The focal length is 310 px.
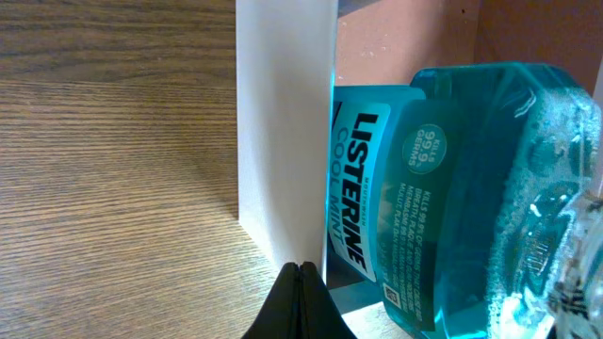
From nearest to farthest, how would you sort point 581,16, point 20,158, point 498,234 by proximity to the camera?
point 498,234, point 20,158, point 581,16

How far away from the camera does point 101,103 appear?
0.445 feet

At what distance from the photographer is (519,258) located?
80 mm

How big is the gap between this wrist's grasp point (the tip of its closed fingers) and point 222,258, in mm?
96

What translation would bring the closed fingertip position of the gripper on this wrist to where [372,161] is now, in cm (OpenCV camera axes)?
(2.4, -3.7, 0.7)

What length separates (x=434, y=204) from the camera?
0.280ft

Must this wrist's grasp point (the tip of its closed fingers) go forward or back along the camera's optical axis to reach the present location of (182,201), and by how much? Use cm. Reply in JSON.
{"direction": "forward", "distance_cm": 6.5}

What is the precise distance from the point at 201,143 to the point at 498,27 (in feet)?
0.754

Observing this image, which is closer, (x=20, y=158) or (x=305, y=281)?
(x=305, y=281)

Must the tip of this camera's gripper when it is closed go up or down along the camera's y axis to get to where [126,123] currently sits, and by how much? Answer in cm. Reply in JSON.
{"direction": "up", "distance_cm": 5.5}

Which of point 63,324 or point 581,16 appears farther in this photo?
point 581,16

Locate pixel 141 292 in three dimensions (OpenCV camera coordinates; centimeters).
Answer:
(-8.5, 6.5, 16.0)

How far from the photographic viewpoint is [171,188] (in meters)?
0.157

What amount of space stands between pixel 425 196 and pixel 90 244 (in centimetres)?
15.1

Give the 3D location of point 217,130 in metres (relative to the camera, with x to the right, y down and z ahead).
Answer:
(-0.045, -0.021, 0.161)

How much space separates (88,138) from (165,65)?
0.048 metres

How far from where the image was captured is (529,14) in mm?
201

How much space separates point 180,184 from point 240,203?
0.033 metres

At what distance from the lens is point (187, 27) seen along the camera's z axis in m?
0.145

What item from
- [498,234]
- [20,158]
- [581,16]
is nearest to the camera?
[498,234]

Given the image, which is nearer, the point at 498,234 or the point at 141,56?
the point at 498,234

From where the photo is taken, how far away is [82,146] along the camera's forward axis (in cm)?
13.6

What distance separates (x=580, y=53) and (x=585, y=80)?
0.055ft

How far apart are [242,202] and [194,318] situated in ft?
0.250

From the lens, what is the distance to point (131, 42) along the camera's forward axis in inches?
5.36

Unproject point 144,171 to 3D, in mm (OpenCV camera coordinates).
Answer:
(-78, 1, 149)

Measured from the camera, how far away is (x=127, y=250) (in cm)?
15.3
